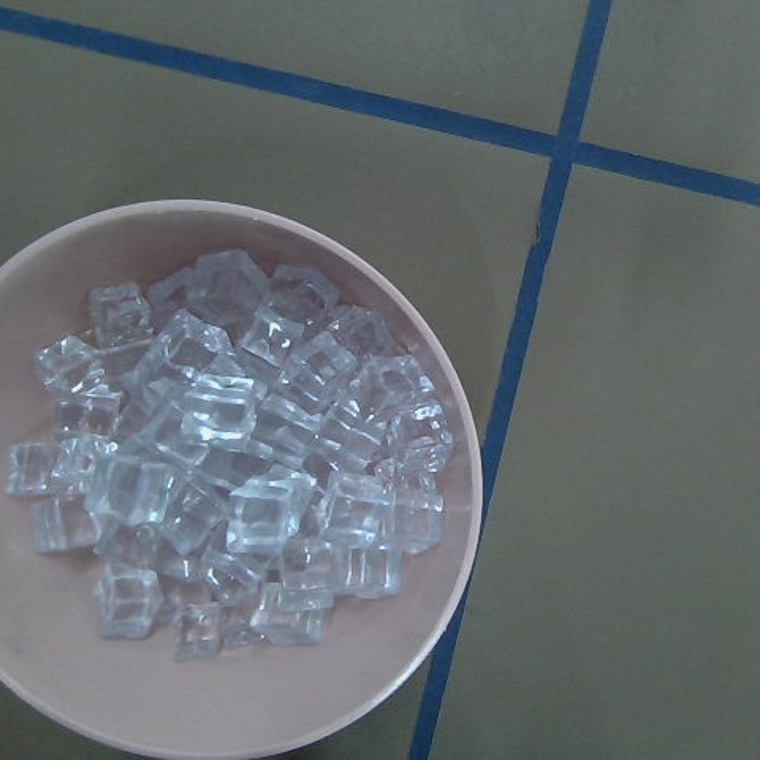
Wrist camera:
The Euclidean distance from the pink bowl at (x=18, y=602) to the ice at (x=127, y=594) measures 1.6 inches.
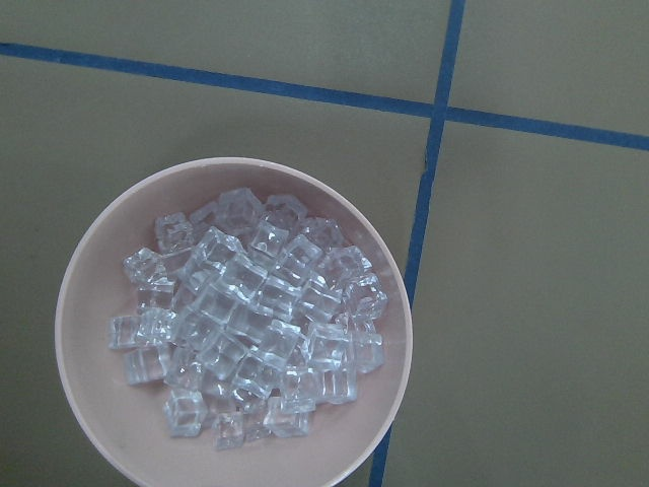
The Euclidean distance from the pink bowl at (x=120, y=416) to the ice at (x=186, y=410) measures 1.6 inches.
